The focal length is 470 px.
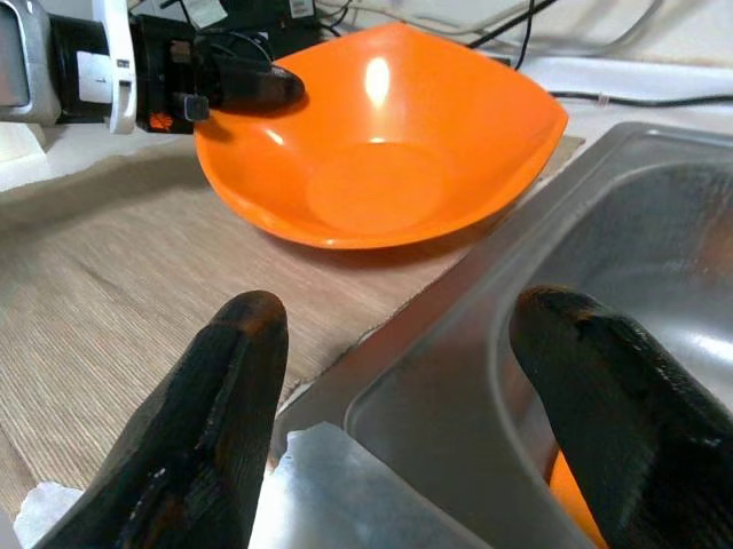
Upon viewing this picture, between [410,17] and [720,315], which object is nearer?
[720,315]

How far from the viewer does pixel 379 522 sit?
139 millimetres

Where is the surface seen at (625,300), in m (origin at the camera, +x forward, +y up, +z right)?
(0.396, -0.029, 0.228)

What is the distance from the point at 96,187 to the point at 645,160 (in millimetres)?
431

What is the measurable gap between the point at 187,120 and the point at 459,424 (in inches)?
8.47

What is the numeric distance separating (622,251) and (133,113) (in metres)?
0.360

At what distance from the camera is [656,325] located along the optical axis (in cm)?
40.2

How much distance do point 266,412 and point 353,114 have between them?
291mm

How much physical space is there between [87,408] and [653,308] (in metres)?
0.424

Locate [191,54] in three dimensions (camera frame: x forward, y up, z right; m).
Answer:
(0.257, 0.119, -0.096)

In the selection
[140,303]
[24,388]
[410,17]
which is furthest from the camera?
[410,17]

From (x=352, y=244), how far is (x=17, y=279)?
199 mm

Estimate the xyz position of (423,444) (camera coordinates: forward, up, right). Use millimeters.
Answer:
(164, -63, 21)

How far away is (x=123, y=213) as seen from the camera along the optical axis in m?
0.323

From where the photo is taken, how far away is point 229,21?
1.932ft

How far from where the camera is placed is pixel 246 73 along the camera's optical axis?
0.917ft

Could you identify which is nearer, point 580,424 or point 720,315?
point 580,424

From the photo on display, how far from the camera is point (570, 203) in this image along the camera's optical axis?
1.009 ft

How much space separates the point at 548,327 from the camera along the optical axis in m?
0.088

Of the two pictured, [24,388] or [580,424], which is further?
[24,388]

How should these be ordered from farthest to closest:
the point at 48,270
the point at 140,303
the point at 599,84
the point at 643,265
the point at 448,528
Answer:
1. the point at 599,84
2. the point at 643,265
3. the point at 48,270
4. the point at 140,303
5. the point at 448,528

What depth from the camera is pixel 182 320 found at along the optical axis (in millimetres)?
226

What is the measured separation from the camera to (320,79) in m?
0.328
